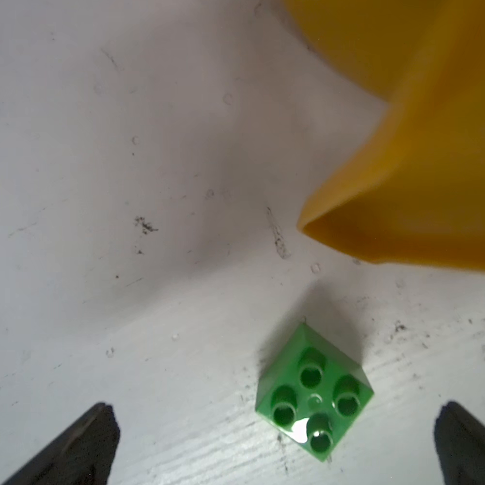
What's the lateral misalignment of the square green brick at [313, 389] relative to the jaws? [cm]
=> Right: 1.2 cm
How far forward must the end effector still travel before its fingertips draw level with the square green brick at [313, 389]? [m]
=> 0.018 m
